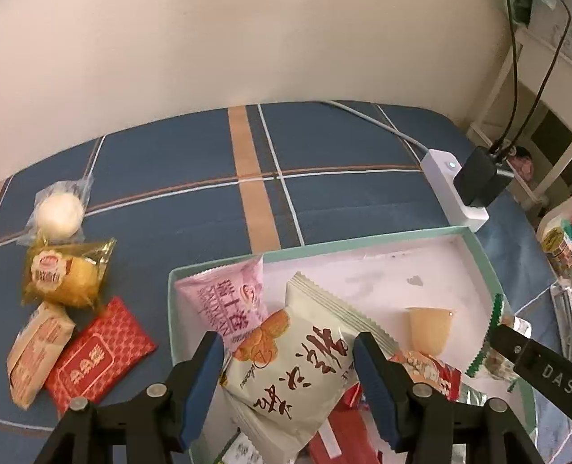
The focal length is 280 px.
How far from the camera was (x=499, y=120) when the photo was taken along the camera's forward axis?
44.5cm

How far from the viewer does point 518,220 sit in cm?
31.3

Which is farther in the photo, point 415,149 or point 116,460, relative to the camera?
point 415,149

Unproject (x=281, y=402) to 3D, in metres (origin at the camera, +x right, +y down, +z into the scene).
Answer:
(-0.002, 0.071, 0.100)

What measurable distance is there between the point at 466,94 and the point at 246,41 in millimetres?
439

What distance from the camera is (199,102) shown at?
1.162ft

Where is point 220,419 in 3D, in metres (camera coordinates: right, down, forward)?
(-0.047, 0.130, 0.156)

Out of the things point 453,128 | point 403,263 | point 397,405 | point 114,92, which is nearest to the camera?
point 397,405

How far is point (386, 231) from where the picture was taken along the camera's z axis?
268 mm

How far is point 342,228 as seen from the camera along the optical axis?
26.4 centimetres

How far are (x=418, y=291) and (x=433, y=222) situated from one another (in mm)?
99

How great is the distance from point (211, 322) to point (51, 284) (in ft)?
0.473

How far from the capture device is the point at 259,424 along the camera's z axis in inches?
3.81

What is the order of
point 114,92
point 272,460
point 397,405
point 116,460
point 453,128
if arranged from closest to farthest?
point 397,405 → point 272,460 → point 116,460 → point 114,92 → point 453,128

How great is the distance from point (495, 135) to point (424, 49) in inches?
11.47

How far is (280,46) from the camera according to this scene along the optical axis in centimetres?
31.9

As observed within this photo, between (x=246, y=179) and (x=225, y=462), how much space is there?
0.845ft

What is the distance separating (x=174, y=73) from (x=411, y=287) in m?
0.385

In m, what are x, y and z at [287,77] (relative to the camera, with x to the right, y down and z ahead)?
(0.001, -0.230, 0.360)

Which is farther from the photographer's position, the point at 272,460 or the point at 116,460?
the point at 116,460

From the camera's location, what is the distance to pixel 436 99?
434 millimetres

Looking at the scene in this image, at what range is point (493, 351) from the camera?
0.139 meters

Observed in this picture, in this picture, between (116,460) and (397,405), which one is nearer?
(397,405)
